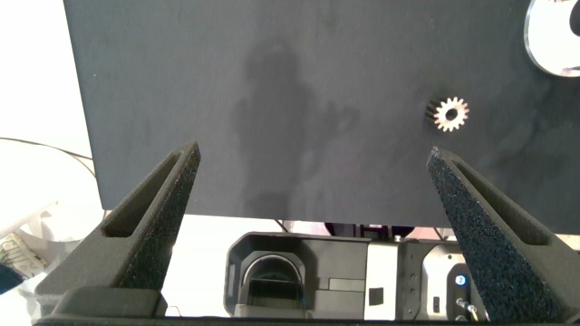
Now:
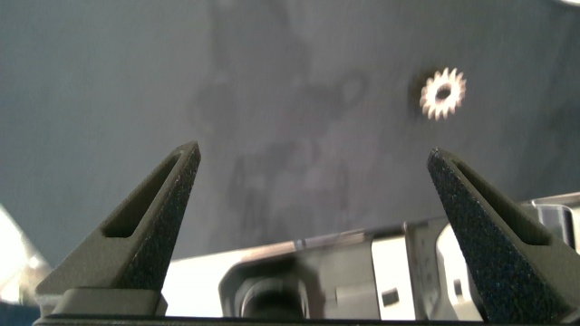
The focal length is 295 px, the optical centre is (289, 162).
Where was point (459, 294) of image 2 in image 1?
[436, 310]
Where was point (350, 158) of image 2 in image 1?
[370, 154]
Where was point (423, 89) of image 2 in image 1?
[437, 108]
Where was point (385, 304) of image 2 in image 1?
[370, 304]
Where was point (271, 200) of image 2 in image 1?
[299, 176]
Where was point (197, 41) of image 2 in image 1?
[283, 35]
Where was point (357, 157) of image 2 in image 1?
[376, 154]
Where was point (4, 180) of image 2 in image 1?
[100, 107]
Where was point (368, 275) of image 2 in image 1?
[360, 274]
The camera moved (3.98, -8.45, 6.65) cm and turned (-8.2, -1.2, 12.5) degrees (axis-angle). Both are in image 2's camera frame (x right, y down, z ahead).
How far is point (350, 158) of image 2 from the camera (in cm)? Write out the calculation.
In image 1: (370, 154)
Lens distortion: small
Without the rotation = (370, 154) rotated by (8.2, 1.2, -12.5) degrees = (370, 93)
Parallax in y = 93 − 158 = -65 px
Pixels from centre = 93 − 162 = -69 px
Depth = (focal length × move down − pixels from centre × move ahead) / parallax = (295 × (-8.45) − (-69) × 6.65) / (-65) = (-2492.75 − (-458.85)) / (-65) = -2033.9 / (-65) = 31.3 cm
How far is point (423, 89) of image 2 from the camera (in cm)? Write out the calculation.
In image 1: (437, 108)
Lens distortion: small
Without the rotation = (437, 108) rotated by (8.2, 1.2, -12.5) degrees = (431, 29)
Parallax in y = 29 − 89 = -60 px
Pixels from centre = 29 − 162 = -133 px
Depth = (focal length × move down − pixels from centre × move ahead) / parallax = (295 × (-8.45) − (-133) × 6.65) / (-60) = (-2492.75 − (-884.45)) / (-60) = -1608.3 / (-60) = 26.8 cm
